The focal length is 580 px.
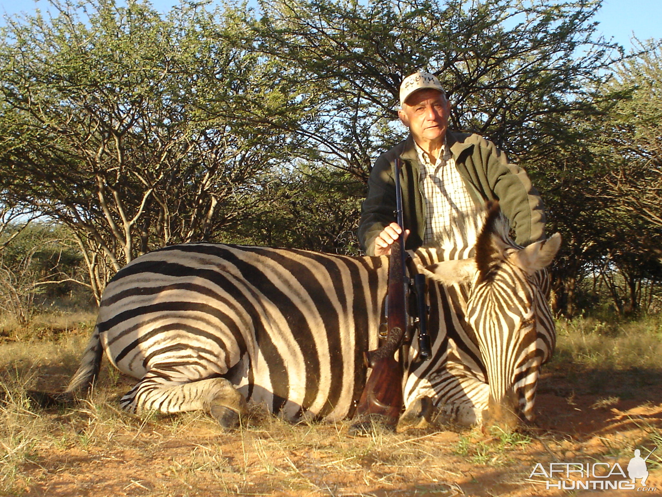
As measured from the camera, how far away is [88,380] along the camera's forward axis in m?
3.35

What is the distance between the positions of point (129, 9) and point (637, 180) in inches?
304

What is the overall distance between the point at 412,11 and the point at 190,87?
324 cm

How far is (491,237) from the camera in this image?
2809mm

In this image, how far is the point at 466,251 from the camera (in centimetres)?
320

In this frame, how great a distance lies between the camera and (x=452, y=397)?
9.73ft

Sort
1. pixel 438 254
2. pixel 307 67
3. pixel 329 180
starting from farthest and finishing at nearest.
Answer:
1. pixel 329 180
2. pixel 307 67
3. pixel 438 254

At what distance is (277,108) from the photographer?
7.59 meters

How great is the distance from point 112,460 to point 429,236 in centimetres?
229

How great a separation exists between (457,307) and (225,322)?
4.13ft

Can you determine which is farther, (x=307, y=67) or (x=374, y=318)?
(x=307, y=67)

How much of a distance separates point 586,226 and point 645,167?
1397 millimetres

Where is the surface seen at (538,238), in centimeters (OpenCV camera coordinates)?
(118, -6, 331)

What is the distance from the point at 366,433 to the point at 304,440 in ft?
0.95

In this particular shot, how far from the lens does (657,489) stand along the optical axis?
6.72 ft

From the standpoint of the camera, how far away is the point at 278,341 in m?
3.12

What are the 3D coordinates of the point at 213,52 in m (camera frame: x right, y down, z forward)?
(-1.74, -2.91, 8.64)

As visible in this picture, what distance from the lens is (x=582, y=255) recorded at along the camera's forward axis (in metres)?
9.80

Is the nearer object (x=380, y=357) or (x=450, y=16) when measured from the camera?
(x=380, y=357)

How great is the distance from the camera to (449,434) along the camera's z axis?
2795 mm

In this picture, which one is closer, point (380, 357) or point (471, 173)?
point (380, 357)

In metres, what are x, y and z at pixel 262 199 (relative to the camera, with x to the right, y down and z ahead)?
(-1.15, -0.83, 9.87)

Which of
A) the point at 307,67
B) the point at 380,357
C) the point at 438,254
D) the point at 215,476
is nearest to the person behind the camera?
the point at 215,476
